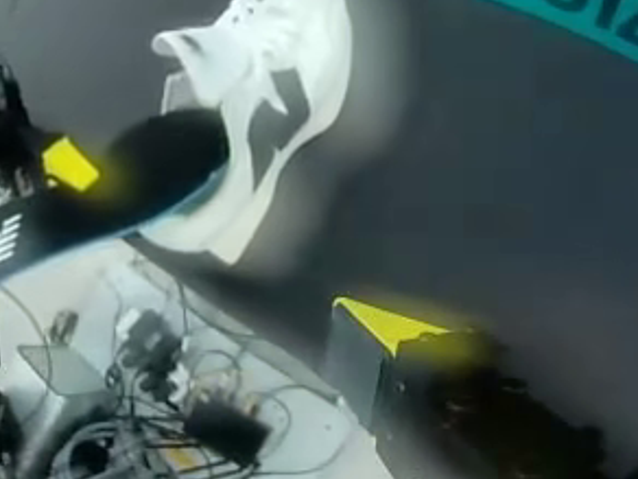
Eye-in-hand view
### At what distance from the camera does the insole seen at (88, 213) appear? Reply in plain English.
11.2 inches.

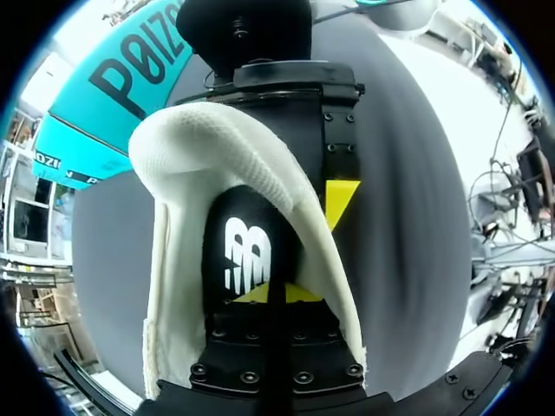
### At what distance from the camera does the insole seen at (247, 251) appear? Reply in plain English.
4.5 inches.

